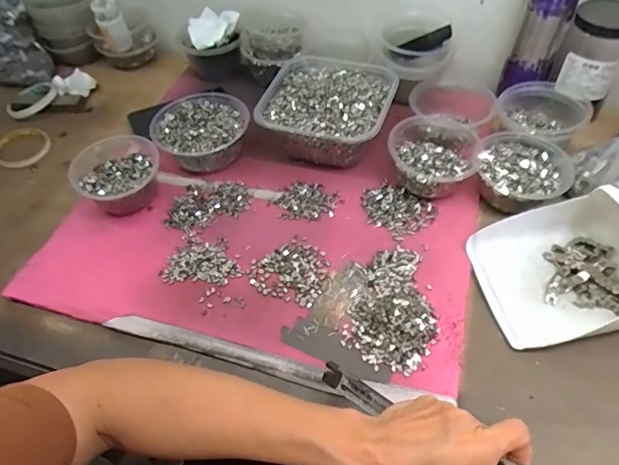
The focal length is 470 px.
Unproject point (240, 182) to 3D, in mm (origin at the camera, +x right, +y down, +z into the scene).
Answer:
(-94, -68, 640)

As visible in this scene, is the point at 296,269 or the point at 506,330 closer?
the point at 506,330

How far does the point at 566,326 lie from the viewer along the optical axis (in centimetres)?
49.8

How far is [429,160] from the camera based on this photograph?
588mm

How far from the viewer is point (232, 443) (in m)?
0.344

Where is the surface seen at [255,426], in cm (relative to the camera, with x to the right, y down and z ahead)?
(-3.8, 13.9, 33.7)

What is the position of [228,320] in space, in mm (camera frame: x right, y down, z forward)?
(-89, 97, 517)

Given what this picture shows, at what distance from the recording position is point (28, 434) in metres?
0.300

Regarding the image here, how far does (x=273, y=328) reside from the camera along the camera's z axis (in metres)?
0.506

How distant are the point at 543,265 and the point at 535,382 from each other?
141mm

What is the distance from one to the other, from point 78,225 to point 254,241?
236 mm

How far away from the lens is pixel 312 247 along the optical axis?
571 mm

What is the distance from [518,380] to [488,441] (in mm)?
171

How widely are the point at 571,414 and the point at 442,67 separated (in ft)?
1.586

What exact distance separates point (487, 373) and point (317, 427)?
0.215 meters

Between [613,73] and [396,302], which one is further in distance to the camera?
[613,73]

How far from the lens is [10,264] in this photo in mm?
592

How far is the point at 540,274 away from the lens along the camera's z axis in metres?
0.537

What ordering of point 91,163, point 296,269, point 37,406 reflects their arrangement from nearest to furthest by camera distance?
point 37,406, point 296,269, point 91,163

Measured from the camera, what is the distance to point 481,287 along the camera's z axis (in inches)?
20.80

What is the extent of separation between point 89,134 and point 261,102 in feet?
1.089

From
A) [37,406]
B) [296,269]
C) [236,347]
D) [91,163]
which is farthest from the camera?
[91,163]

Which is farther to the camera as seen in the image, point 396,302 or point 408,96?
point 408,96
